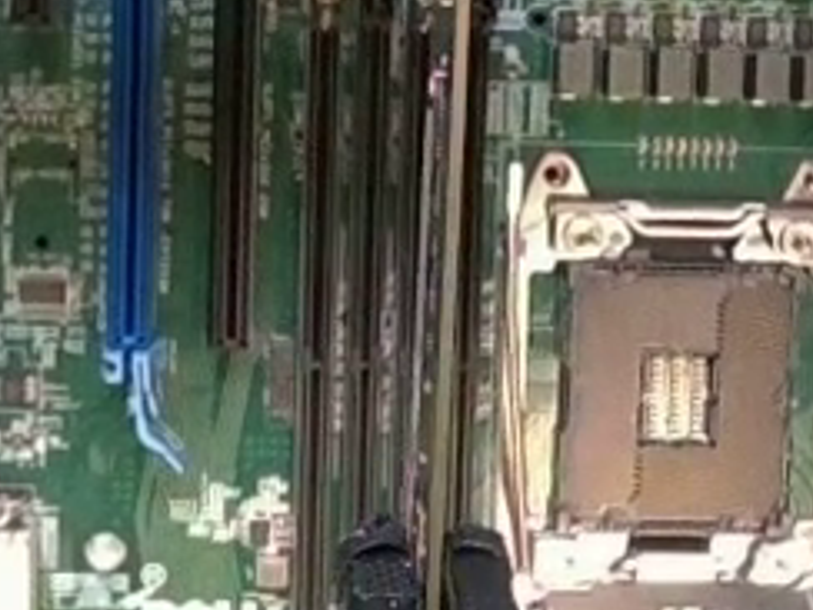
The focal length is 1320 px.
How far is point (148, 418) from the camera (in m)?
0.264
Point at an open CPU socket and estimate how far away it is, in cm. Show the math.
Position in the image: (671, 395)
Edge pixels: (683, 205), (683, 605)
Apparent size = 605 − 205 = 400 px
True size ≈ 8.4 cm
Distance = focal length × true size / apparent size = 1320 × 8.4 / 400 = 27.7 cm
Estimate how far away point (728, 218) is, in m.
0.276
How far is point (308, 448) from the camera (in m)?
0.274
